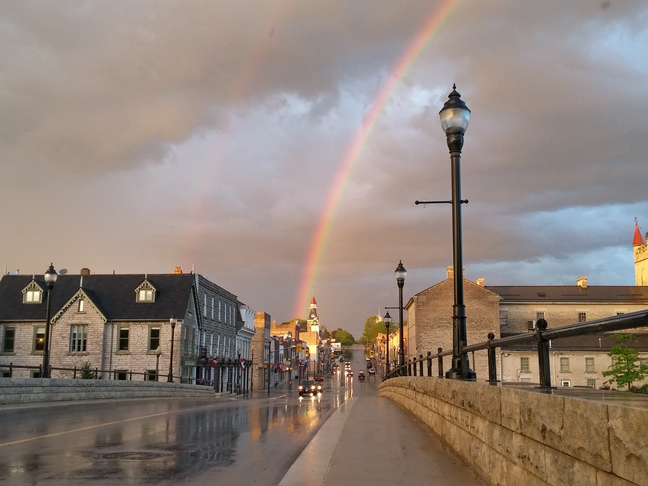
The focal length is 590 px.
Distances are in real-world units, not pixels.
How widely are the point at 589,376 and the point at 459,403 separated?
58592 millimetres

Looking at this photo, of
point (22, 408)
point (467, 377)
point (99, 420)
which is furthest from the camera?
point (22, 408)

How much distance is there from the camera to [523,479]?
17.9ft

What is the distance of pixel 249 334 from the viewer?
3082 inches

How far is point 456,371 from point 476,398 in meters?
2.85

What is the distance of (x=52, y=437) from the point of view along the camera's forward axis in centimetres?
1111

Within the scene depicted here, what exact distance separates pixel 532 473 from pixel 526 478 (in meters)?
0.20

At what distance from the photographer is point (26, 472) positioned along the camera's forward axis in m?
7.69

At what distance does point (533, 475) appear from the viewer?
5143 mm

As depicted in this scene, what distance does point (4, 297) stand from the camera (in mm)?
55270

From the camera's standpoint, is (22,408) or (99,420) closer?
(99,420)

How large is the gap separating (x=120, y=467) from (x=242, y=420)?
23.4 feet

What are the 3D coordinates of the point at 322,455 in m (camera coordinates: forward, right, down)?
(8.65, -0.03, 3.13)

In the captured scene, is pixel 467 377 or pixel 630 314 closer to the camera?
pixel 630 314

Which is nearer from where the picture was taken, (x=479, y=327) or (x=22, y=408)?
(x=22, y=408)

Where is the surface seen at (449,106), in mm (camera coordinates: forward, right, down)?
(11692, 2527, -2728)

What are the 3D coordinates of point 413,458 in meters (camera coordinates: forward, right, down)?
(8.55, 1.31, 3.16)

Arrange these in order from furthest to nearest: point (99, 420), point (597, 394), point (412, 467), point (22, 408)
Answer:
1. point (22, 408)
2. point (99, 420)
3. point (412, 467)
4. point (597, 394)

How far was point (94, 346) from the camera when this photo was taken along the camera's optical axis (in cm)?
5111

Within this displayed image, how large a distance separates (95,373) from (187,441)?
30590mm

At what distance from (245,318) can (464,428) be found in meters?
68.1

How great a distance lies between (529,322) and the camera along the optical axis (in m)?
77.8

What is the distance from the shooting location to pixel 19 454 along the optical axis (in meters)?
9.05
